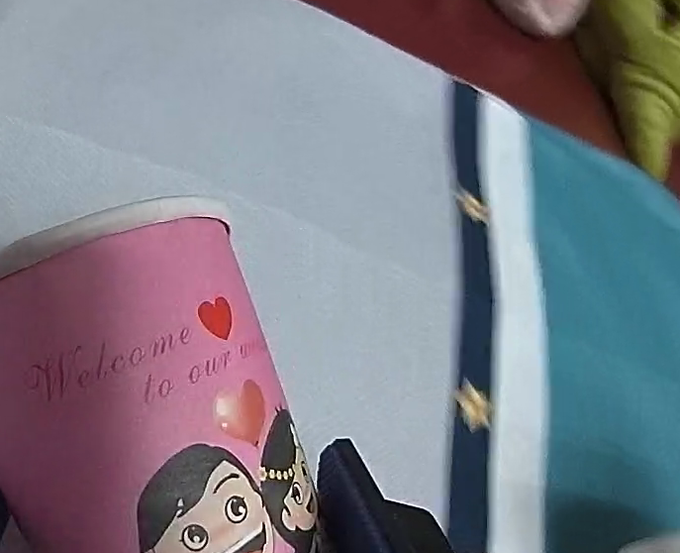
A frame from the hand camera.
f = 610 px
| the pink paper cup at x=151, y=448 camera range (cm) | 7.8 |
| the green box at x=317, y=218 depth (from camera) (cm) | not visible |
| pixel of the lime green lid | not in the image |
